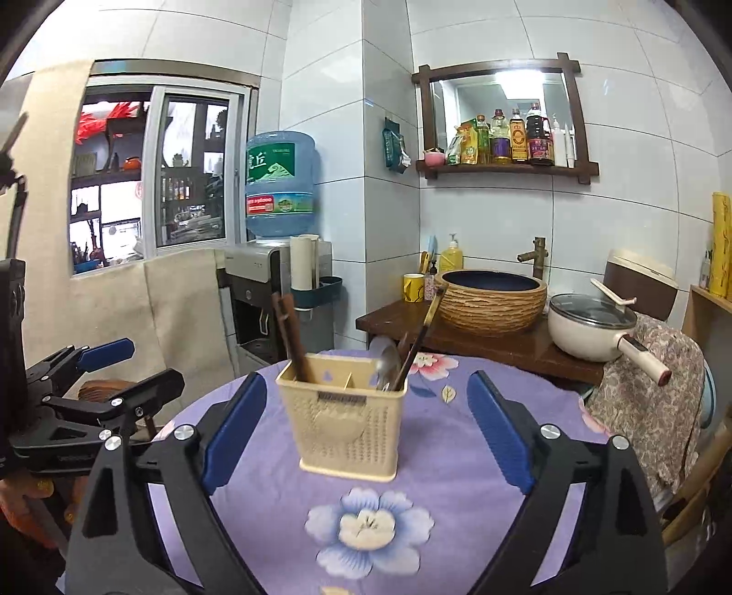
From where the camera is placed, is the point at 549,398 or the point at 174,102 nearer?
the point at 549,398

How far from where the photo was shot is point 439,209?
1167 millimetres

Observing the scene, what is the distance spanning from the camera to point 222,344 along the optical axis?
106.5cm

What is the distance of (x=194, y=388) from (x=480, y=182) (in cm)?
146.0

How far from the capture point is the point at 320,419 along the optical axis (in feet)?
0.965

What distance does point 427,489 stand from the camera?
292 mm

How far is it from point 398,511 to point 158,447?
308mm

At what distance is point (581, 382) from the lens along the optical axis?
1.792 ft

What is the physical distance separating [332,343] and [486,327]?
636 millimetres

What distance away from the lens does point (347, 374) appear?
13.69 inches

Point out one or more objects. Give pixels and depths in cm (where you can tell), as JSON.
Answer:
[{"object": "black gold-tipped chopstick", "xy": [416, 345], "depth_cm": 29.0}, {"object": "dark wooden counter", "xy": [503, 348], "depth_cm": 68.5}, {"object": "patterned cloth", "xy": [650, 389]}, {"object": "lidded white pan", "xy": [590, 325], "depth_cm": 50.4}, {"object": "woven basin", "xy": [492, 298], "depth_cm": 69.6}]

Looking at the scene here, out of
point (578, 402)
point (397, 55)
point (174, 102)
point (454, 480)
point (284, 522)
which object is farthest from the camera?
point (397, 55)

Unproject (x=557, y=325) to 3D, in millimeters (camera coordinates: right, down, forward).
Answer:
(496, 78, 605)

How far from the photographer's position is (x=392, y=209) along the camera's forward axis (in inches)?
41.34

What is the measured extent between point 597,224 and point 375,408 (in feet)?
3.486

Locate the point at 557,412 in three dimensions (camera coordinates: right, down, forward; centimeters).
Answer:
(34.1, 20.7, 38.3)

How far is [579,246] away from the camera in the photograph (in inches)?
32.79
